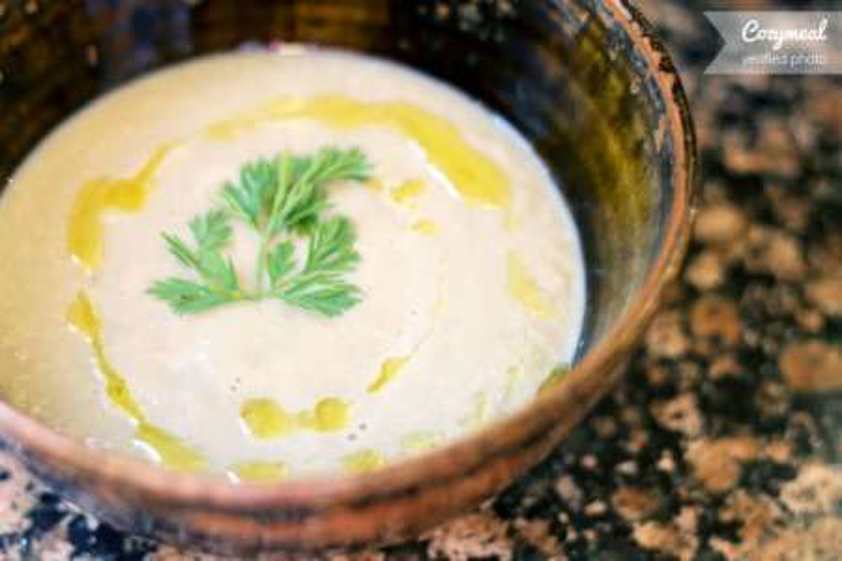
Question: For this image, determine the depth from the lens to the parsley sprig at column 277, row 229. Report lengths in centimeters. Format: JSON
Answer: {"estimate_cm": 32.9}

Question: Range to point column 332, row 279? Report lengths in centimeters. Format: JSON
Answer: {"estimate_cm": 32.0}

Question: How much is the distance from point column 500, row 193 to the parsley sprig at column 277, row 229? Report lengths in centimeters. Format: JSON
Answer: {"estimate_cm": 4.3}

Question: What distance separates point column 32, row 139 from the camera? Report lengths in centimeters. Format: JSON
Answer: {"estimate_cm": 34.4}

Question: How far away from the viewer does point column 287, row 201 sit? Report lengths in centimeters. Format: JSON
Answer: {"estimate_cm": 33.0}

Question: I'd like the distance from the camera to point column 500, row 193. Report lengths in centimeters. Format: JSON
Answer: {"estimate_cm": 34.3}

